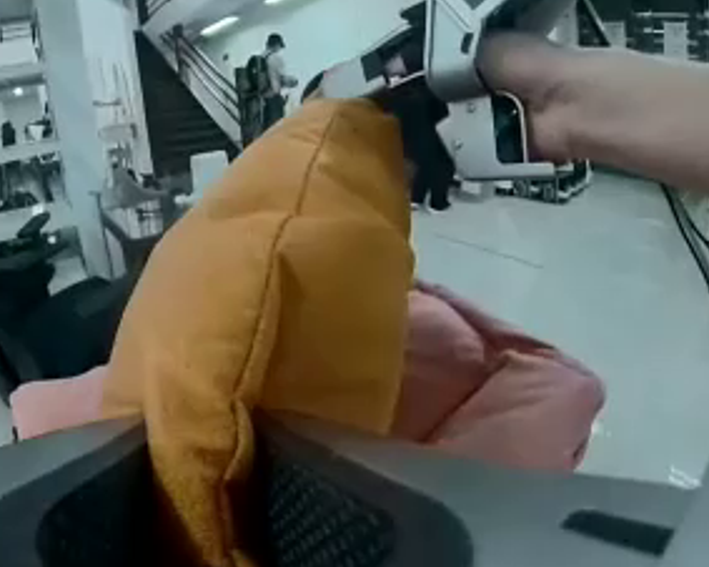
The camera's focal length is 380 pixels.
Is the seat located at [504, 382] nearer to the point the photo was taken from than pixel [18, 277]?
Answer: yes
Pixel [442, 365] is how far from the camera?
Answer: 0.413 m
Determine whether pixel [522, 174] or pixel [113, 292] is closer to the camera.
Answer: pixel [522, 174]
